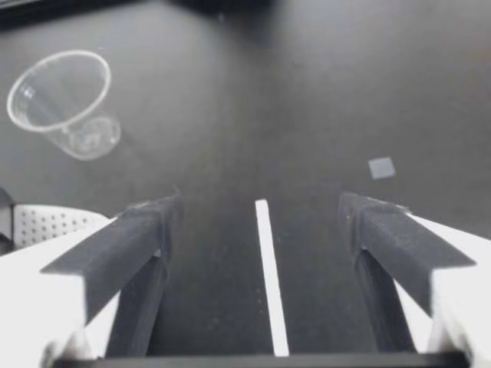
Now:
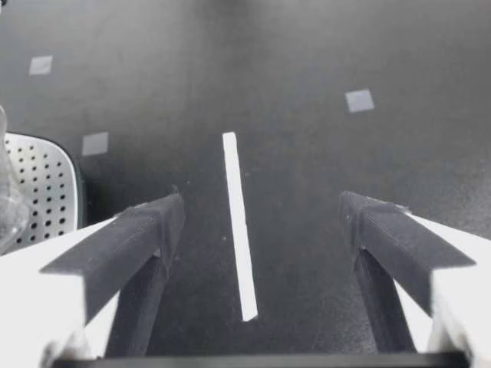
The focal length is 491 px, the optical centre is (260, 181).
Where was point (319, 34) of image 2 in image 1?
[341, 105]
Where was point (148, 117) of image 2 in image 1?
[186, 187]
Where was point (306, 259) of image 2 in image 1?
[336, 320]
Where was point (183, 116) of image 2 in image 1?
[218, 186]
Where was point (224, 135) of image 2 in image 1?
[256, 202]
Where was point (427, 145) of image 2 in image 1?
[447, 208]
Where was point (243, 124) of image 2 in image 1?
[273, 192]
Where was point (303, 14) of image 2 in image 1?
[325, 86]
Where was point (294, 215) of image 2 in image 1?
[323, 277]
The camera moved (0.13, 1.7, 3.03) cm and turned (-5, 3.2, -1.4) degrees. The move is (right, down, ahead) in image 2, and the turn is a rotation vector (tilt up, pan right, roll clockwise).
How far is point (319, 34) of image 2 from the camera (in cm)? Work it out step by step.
In image 1: (341, 105)
Lens distortion: small
Without the rotation = (341, 105) rotated by (5, -3.2, 1.4) degrees = (317, 63)
Parallax in y = 63 - 34 = 29 px
Pixels from centre = 63 - 181 = -118 px
Depth = (focal length * move down - pixels from centre * move ahead) / parallax = (491 * 1.7 - (-118) * 3.03) / 29 = (834.7 - (-357.54)) / 29 = 1192.24 / 29 = 41.1 cm
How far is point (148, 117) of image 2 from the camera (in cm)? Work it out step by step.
In image 1: (186, 187)
Lens distortion: small
Without the rotation = (186, 187) rotated by (5, -3.2, 1.4) degrees = (158, 142)
Parallax in y = 142 - 117 = 25 px
Pixels from centre = 142 - 181 = -39 px
Depth = (focal length * move down - pixels from centre * move ahead) / parallax = (491 * 1.7 - (-39) * 3.03) / 25 = (834.7 - (-118.17)) / 25 = 952.87 / 25 = 38.1 cm
